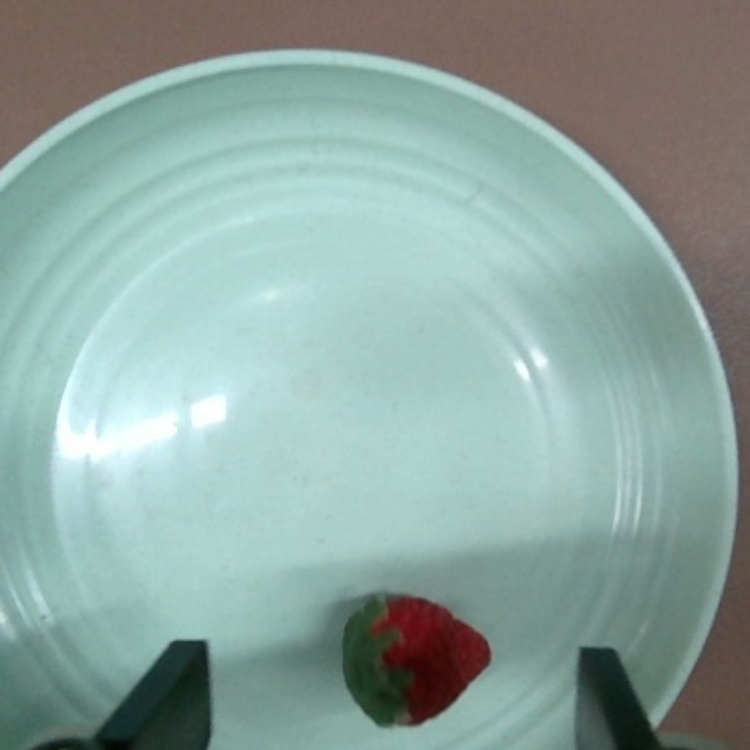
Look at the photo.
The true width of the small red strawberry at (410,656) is 3 cm.
